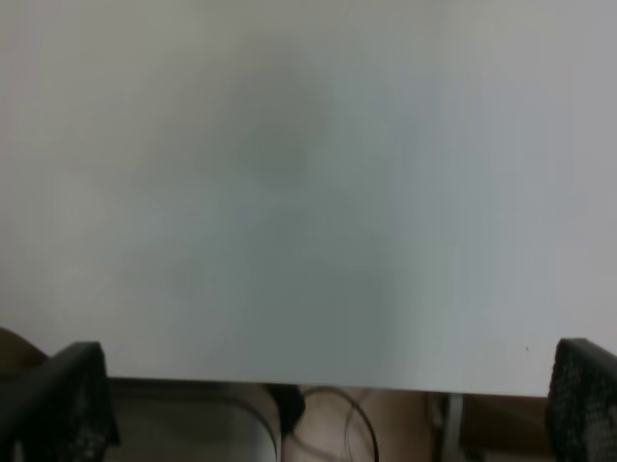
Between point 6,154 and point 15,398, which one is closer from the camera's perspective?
point 15,398

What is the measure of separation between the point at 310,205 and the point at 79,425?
0.19 m

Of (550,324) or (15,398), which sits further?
(550,324)

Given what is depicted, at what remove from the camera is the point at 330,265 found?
0.972 feet

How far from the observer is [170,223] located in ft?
0.97

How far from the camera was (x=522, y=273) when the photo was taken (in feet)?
0.97

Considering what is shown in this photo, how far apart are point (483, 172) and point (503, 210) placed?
0.02 meters

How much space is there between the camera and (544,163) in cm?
29.3

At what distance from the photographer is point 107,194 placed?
29.6cm

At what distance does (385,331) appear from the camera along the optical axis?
0.973ft

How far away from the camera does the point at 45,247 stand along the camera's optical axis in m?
0.30

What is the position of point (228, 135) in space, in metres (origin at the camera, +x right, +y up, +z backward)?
(-0.041, 0.049, -0.295)

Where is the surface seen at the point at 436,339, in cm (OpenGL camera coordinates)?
(6.3, -5.4, -29.6)

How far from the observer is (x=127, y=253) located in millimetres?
297

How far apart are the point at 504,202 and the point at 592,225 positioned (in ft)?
0.15

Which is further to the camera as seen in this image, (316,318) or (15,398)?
(316,318)

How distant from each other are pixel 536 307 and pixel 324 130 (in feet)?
0.45

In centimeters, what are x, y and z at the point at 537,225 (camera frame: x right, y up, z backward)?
(11.3, 0.3, -29.4)

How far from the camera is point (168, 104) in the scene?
11.60 inches

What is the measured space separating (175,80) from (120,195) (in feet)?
0.21

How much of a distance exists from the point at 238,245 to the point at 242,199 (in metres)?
0.02
